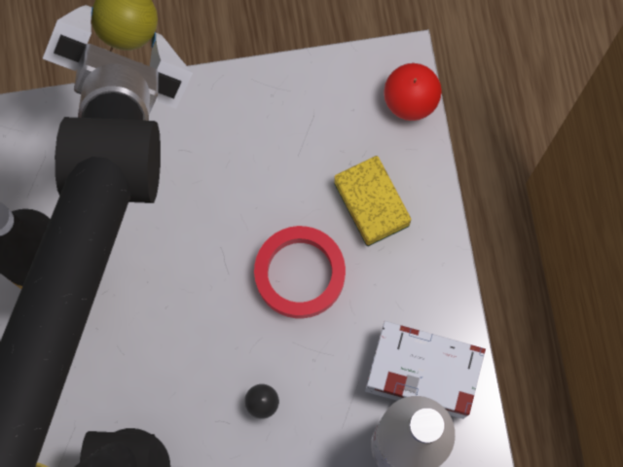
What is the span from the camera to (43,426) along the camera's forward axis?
2.448 feet

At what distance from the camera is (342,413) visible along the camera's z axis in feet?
4.438

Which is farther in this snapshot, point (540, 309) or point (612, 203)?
point (540, 309)

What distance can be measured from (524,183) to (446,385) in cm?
110.2

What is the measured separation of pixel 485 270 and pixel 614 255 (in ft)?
1.700

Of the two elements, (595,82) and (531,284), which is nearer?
(595,82)

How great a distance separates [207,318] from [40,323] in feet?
1.991

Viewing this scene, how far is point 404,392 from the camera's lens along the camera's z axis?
51.05 inches

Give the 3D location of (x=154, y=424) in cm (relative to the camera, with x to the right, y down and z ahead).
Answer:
(-18.1, 22.0, 135.1)

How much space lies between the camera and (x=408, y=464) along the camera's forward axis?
1142 mm

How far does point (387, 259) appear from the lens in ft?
4.577

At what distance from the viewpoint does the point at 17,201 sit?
141.6cm

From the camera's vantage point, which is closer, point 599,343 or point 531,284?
point 599,343

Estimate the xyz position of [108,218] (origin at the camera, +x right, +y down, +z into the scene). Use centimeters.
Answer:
(-14.8, -1.1, 85.6)

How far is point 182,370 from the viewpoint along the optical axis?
1366mm

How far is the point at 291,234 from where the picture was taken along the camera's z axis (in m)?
1.378

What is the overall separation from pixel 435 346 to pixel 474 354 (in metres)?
0.044

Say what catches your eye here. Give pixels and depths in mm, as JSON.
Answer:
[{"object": "bottle", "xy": [414, 434], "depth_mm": 1049}]
